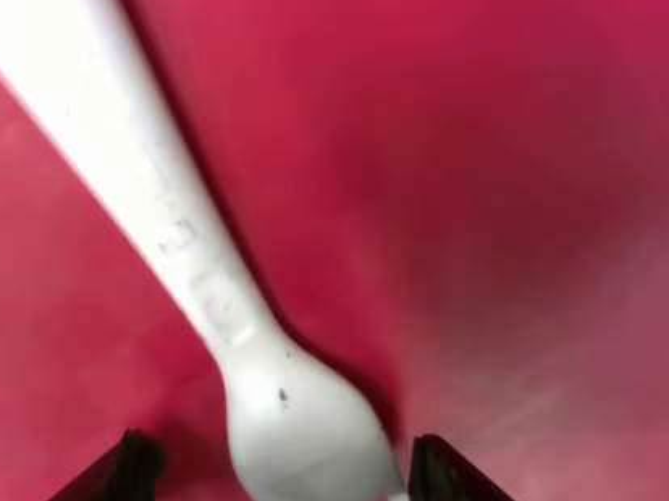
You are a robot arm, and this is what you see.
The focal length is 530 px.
To line the hand up with the white plastic fork at [52, 36], how far left or right, and how far up or down? (Unit: centimeters) Positive means right and up.
-2.9, 7.1
